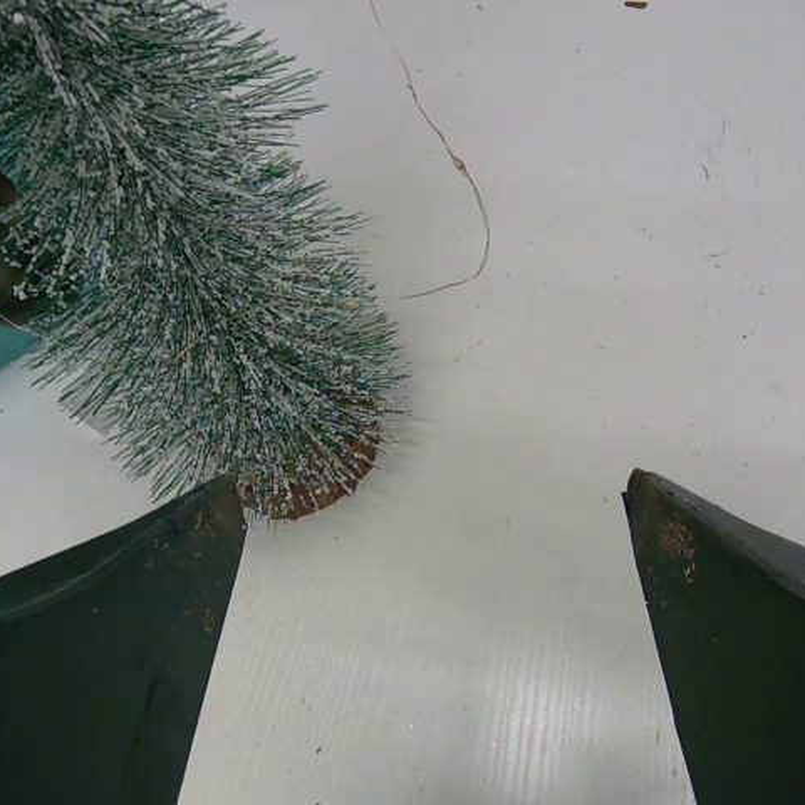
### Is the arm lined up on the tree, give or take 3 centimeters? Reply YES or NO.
NO

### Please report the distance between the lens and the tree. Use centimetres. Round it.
22 centimeters

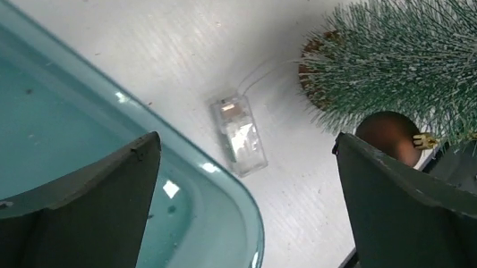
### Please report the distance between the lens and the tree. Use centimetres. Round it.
22 centimeters

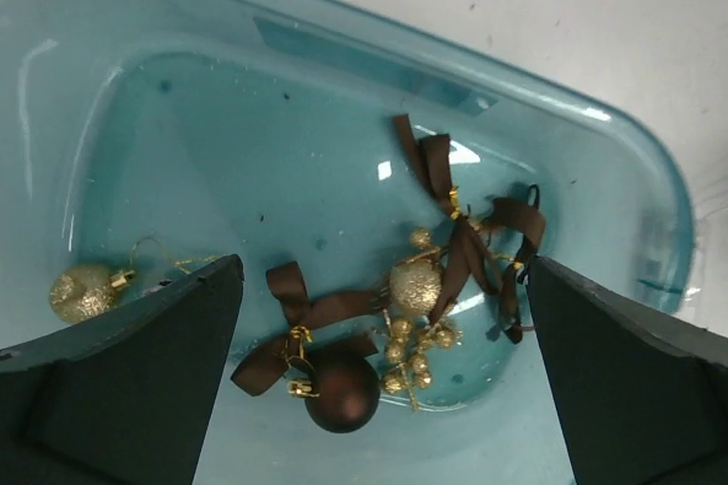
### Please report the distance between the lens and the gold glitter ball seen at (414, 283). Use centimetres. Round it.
28 centimeters

